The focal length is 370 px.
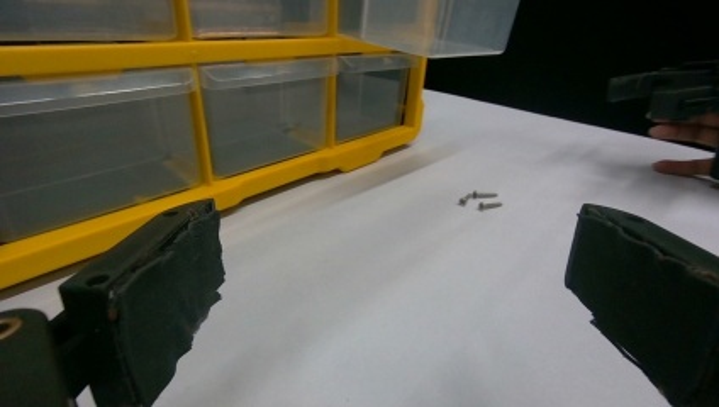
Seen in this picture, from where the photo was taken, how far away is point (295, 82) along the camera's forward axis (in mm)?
293

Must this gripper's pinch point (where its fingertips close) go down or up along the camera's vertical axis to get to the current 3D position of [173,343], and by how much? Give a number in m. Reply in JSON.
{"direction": "down", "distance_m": 0.020}

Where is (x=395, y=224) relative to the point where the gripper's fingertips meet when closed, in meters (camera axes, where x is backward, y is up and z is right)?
(-0.170, -0.008, 0.018)

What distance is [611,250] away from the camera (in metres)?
0.079

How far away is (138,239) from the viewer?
0.073 metres

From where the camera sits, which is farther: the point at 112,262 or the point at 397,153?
the point at 397,153

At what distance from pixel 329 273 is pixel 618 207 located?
0.905ft

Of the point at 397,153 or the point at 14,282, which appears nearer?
the point at 14,282

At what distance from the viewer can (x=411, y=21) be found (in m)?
0.252

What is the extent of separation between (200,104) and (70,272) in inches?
4.91

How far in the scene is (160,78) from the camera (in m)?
0.211

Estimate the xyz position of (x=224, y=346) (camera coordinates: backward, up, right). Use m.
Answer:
(-0.175, -0.068, -0.064)

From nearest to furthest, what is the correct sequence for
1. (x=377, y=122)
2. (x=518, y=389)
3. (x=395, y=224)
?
1. (x=518, y=389)
2. (x=395, y=224)
3. (x=377, y=122)

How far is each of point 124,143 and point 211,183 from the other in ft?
0.201

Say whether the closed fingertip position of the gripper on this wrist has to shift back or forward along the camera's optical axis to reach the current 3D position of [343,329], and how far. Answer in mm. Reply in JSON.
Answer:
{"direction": "forward", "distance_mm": 77}

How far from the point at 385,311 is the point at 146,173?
17.0 centimetres

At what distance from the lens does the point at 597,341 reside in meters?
0.196

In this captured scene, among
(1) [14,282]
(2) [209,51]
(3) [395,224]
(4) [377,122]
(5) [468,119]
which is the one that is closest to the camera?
(1) [14,282]

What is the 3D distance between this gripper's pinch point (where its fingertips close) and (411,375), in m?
0.092

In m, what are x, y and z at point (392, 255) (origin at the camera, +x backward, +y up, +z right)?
(-0.250, -0.035, 0.022)

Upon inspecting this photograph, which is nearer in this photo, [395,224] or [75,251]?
[75,251]

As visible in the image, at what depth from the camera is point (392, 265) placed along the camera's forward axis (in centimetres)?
24.0

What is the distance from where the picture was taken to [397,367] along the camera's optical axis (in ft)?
0.569

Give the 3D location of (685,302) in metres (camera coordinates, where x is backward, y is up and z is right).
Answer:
(-0.064, -0.017, 0.057)

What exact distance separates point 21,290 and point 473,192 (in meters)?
0.321

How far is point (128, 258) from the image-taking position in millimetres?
66

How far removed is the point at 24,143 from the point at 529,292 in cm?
28.8
